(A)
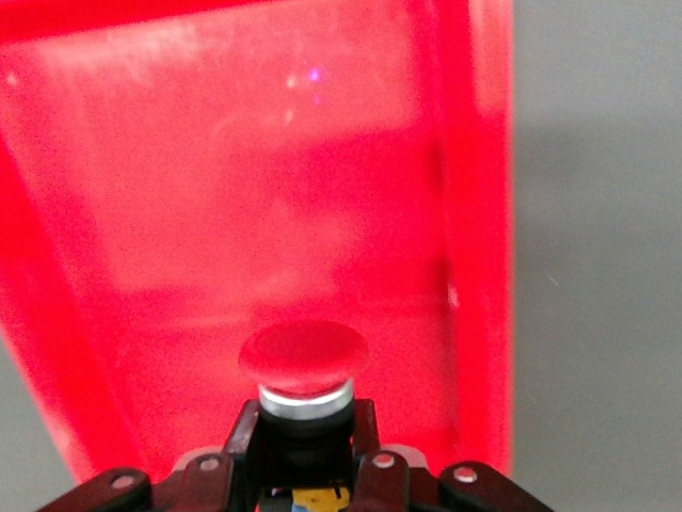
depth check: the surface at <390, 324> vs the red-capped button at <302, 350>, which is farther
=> The surface at <390, 324>, I'd say.
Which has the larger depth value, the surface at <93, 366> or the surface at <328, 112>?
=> My answer is the surface at <93, 366>.
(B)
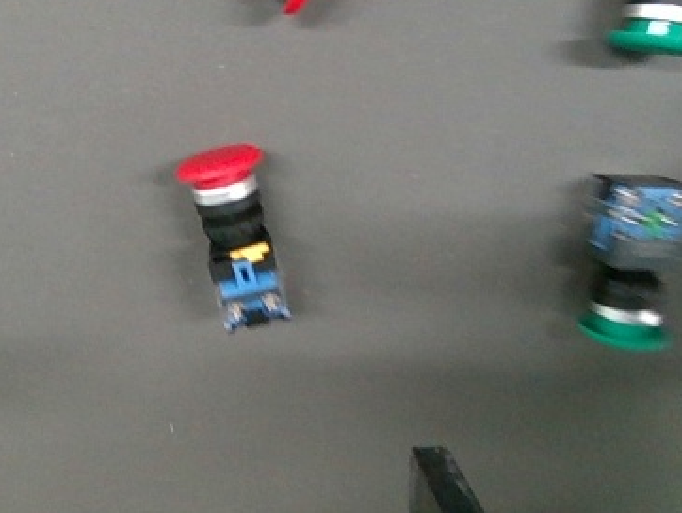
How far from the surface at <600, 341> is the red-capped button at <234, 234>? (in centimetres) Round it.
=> approx 20 centimetres
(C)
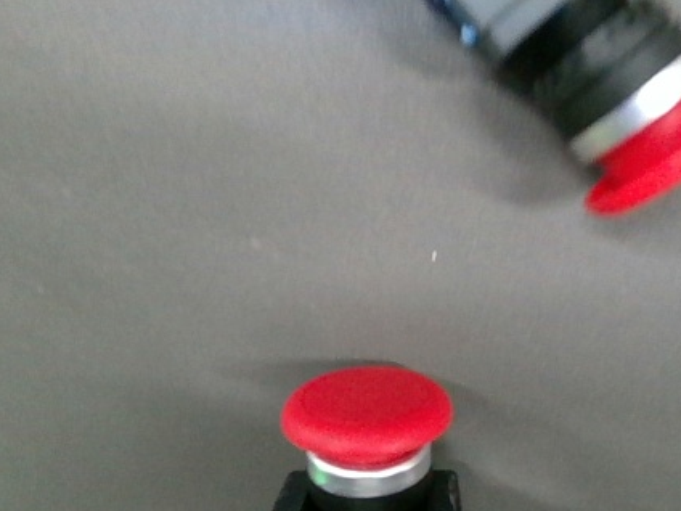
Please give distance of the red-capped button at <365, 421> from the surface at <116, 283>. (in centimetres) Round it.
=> Around 8 centimetres, point to point.
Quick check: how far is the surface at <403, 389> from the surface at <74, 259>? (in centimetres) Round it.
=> 9 centimetres
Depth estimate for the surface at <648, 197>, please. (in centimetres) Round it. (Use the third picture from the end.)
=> It's roughly 26 centimetres from the lens.
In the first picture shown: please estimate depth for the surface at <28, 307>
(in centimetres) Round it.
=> 25 centimetres, roughly.
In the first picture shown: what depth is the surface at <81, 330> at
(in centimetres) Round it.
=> It's about 27 centimetres away.
